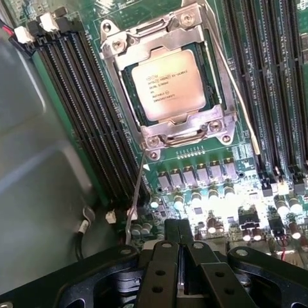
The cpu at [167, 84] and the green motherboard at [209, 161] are 67 mm apart.
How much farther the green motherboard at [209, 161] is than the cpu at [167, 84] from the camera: 26 mm.
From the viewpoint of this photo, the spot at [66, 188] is 201 mm away.
